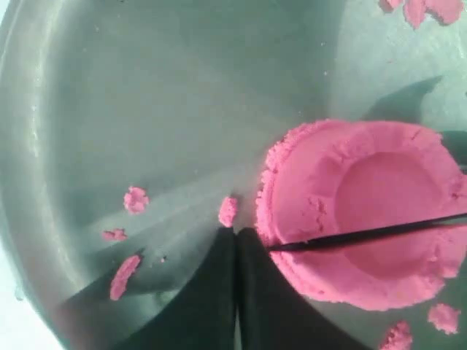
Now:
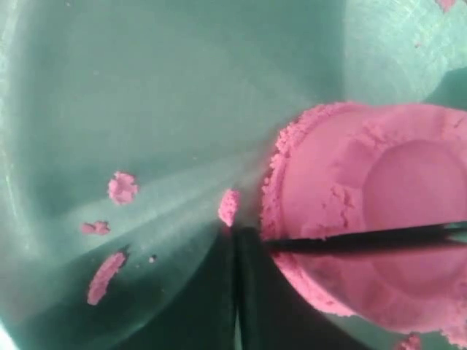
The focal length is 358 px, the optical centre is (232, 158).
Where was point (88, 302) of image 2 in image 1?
[111, 298]
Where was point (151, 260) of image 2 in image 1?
[162, 261]
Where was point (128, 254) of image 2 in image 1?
[143, 256]
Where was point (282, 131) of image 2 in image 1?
[271, 150]
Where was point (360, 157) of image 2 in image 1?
[332, 169]
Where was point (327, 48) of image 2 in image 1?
[309, 76]
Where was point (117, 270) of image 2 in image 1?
[134, 270]
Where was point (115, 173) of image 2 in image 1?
[129, 188]
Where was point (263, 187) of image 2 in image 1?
[257, 199]
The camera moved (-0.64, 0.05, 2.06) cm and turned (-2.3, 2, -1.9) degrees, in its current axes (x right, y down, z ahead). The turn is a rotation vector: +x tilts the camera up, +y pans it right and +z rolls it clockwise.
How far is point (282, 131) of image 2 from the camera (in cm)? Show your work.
In image 1: (271, 150)
Lens distortion: small
Without the rotation = (271, 150) rotated by (2.3, -2, 1.9) degrees = (259, 137)
Shift in x = 259 - 282 = -23 px
Pixels from centre = 259 - 232 = 27 px
Depth = (focal length * move right - pixels from centre * move ahead) / shift = (358 * (-0.64) - 27 * 2.06) / (-23) = (-229.12 - 55.62) / (-23) = -284.74 / (-23) = 12.4 cm
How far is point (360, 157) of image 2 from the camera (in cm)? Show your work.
In image 1: (332, 169)
Lens distortion: small
Without the rotation = (332, 169) rotated by (2.3, -2, 1.9) degrees = (318, 158)
Shift in x = 318 - 360 = -42 px
Pixels from centre = 318 - 232 = 86 px
Depth = (focal length * move right - pixels from centre * move ahead) / shift = (358 * (-0.64) - 86 * 2.06) / (-42) = (-229.12 - 177.16) / (-42) = -406.28 / (-42) = 9.7 cm
